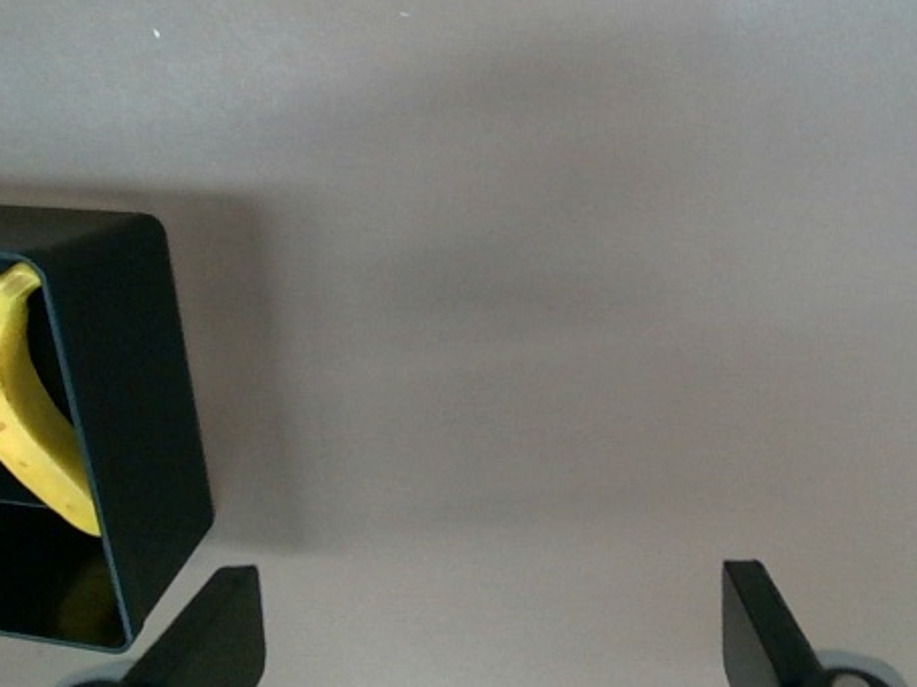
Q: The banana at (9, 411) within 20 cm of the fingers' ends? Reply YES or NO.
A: NO
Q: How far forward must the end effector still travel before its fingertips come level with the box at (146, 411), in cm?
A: Approximately 26.5 cm
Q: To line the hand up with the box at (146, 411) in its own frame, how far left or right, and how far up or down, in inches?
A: 8.1 in to the left and 1.5 in down
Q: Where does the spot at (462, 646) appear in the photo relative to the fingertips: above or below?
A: Below
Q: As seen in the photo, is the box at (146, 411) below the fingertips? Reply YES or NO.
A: NO
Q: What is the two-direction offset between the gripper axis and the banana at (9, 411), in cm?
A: 29.7 cm to the left and 4.3 cm down
